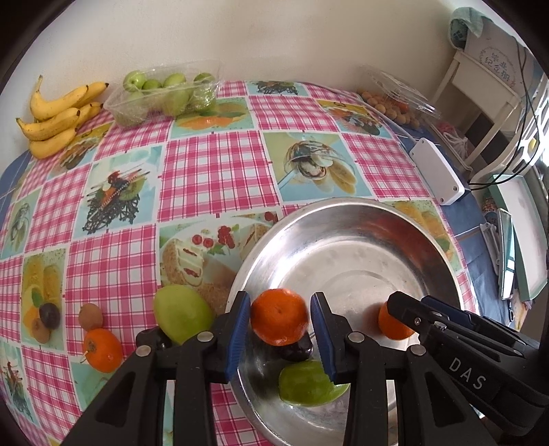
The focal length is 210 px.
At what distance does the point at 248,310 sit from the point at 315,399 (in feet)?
0.262

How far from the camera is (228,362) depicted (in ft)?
0.219

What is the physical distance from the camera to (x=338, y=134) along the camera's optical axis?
10.89 inches

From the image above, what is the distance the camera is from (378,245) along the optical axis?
7.86 inches

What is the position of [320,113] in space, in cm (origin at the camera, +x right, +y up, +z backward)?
(7.0, 21.1, -29.6)

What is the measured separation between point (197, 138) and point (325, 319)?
252 mm

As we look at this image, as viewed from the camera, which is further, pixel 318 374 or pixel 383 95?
pixel 383 95

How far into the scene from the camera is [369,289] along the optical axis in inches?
7.15

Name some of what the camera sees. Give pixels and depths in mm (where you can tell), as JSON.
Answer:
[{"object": "green fruit", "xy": [305, 384], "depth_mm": 114}, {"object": "orange", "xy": [279, 316], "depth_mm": 109}, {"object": "dark plum", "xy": [297, 350], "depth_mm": 136}, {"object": "kiwi", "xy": [91, 317]}, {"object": "green apple", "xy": [180, 312], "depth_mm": 121}, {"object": "steel bowl", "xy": [343, 202], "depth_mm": 177}]

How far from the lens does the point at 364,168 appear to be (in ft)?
0.834

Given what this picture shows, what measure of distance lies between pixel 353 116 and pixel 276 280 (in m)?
0.328

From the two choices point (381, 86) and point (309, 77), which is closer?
point (381, 86)

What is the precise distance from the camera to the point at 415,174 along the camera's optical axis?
0.278 m

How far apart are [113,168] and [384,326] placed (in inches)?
13.56

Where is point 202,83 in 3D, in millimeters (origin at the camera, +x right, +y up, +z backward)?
(-102, 214, -213)

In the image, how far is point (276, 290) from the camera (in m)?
0.121

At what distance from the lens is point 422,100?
28.8cm

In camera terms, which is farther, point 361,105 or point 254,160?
point 361,105
